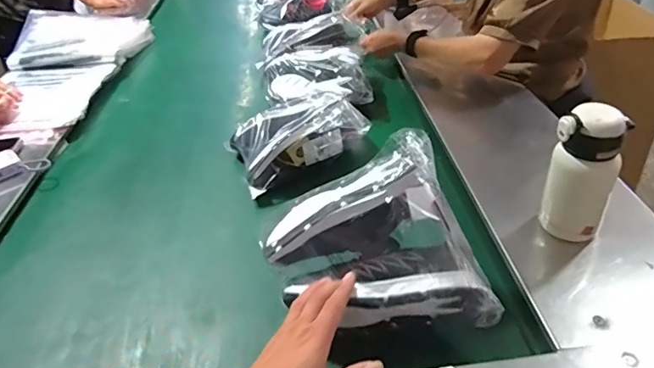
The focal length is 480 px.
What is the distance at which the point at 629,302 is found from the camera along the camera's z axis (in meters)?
0.60

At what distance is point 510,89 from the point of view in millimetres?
1069

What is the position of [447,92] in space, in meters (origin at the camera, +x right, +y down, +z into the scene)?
(0.288, -0.220, 1.126)

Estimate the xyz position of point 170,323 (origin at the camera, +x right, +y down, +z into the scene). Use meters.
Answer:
(-0.212, 0.187, 0.665)

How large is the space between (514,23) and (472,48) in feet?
0.30

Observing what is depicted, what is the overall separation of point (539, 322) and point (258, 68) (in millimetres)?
913

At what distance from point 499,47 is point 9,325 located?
0.96 m

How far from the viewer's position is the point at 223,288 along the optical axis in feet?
2.29

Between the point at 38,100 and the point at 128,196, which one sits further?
the point at 38,100

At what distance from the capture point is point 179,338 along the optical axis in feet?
2.12

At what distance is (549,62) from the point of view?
3.517ft

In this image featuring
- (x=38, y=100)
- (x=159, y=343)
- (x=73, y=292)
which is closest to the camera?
(x=159, y=343)

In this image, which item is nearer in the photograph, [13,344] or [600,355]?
[600,355]

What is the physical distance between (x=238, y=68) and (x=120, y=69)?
339 mm

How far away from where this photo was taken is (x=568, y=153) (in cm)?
62.7

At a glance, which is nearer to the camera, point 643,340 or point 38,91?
point 643,340

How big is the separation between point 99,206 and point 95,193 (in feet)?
0.16

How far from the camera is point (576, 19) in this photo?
1001mm

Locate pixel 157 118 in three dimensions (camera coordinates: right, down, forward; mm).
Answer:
(-421, -166, 1179)

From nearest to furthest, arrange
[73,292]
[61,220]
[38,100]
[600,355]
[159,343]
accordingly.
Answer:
[600,355]
[159,343]
[73,292]
[61,220]
[38,100]

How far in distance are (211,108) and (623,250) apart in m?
0.89

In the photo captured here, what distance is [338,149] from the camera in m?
0.89

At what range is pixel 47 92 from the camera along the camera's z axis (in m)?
1.20
